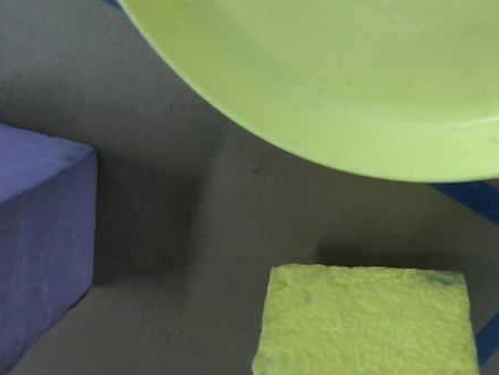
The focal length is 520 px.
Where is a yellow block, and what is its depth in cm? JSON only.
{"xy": [369, 359], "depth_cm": 13.9}
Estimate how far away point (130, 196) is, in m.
0.178
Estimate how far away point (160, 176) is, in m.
0.174
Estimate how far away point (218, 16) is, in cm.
14.5
